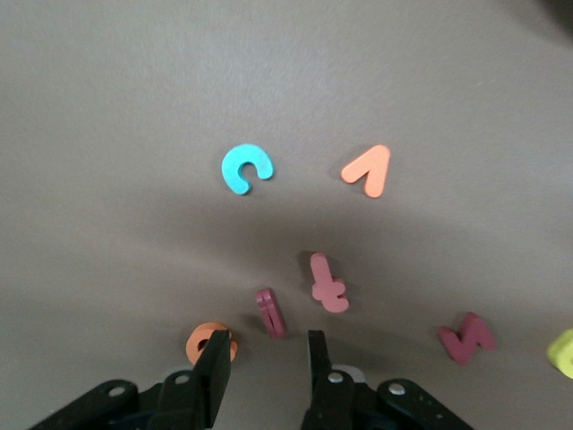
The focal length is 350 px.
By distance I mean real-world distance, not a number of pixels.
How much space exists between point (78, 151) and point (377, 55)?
0.16 meters

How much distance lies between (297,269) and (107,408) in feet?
0.36

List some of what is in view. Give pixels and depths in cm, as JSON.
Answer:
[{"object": "pink t-like letter", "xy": [329, 283], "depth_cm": 18.2}]

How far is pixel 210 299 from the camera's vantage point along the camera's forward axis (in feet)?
0.62

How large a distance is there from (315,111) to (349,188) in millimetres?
43

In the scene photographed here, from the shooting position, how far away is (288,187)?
0.589 ft

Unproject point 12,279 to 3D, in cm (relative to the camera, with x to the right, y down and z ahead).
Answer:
(-15.0, 3.3, 18.7)

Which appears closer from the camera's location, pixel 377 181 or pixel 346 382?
pixel 346 382

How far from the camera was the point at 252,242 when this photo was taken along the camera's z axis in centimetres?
18.5

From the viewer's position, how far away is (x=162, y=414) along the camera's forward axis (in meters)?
0.09

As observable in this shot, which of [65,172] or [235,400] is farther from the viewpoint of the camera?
[235,400]

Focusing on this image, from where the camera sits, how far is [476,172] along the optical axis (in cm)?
17.9

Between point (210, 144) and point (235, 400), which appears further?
point (235, 400)

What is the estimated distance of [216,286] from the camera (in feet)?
0.62

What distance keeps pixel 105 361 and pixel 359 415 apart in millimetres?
158

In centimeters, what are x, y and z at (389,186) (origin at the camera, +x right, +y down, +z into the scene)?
(5.2, -1.7, 18.0)

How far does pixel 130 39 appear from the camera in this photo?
16.5cm

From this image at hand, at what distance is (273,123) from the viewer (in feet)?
0.57
